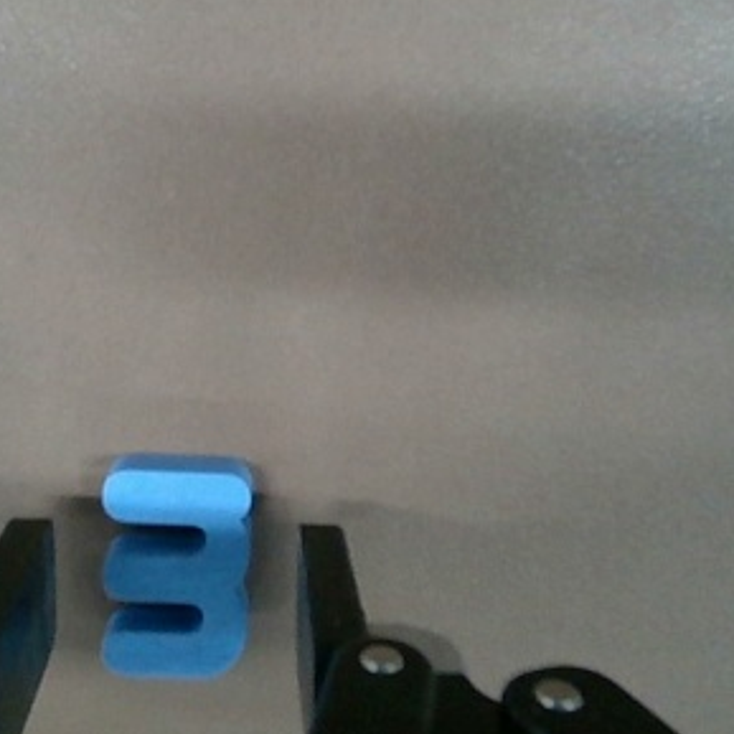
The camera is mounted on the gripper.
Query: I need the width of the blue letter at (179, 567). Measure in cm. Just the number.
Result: 2.4
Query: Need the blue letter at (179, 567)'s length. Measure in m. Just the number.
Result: 0.038
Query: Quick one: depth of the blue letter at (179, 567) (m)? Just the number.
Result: 0.161
